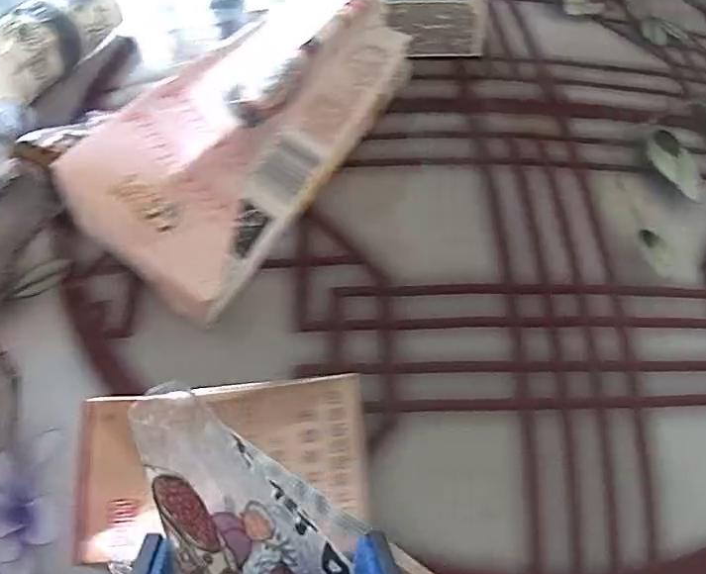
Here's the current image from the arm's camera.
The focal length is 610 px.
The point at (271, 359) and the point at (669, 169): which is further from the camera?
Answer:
point at (669, 169)
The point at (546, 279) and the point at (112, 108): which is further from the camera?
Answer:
point at (112, 108)
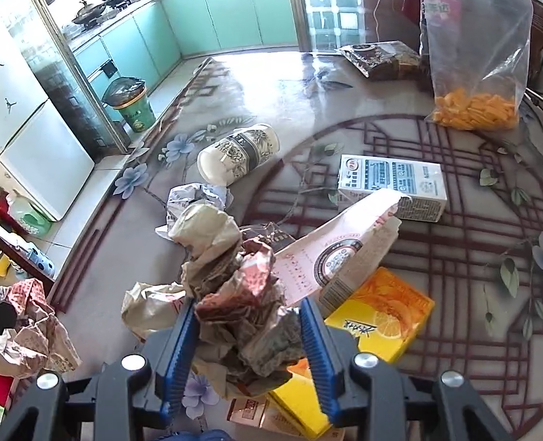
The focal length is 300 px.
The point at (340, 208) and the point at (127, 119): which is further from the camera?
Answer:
point at (127, 119)
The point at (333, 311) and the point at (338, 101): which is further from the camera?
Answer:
point at (338, 101)
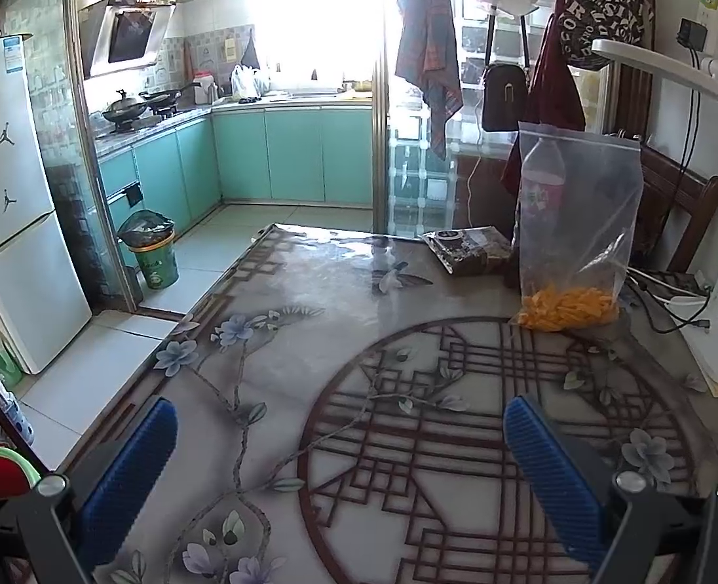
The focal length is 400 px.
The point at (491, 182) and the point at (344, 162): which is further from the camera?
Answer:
point at (344, 162)
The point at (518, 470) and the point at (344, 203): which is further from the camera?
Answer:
point at (344, 203)
